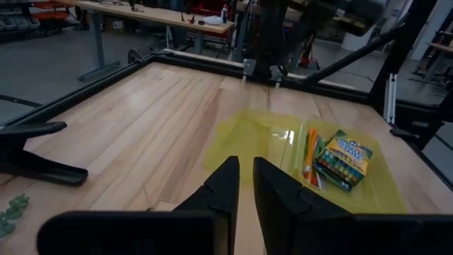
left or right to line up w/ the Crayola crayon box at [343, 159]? Right.
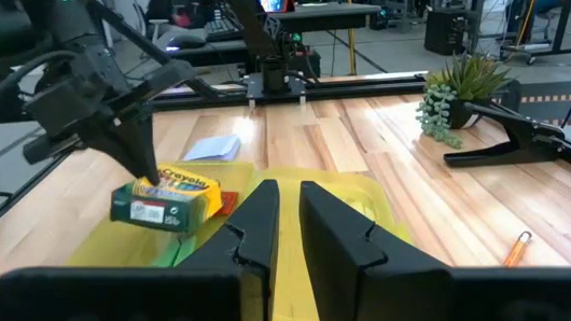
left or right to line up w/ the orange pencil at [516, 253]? Right.
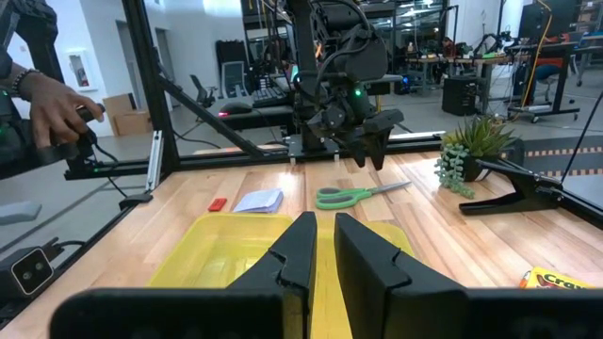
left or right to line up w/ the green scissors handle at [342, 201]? Right.
